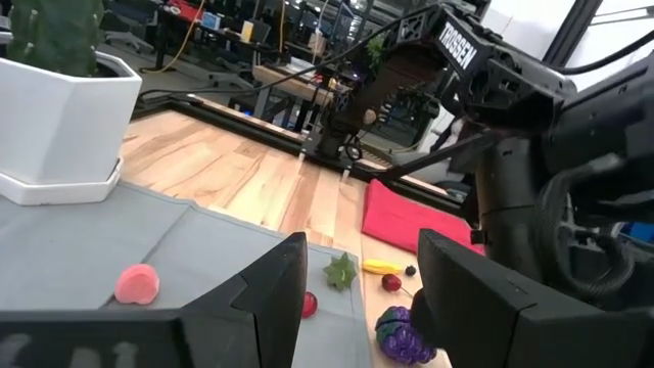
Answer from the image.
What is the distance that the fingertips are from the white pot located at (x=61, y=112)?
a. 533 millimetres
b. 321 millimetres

b. 321 millimetres

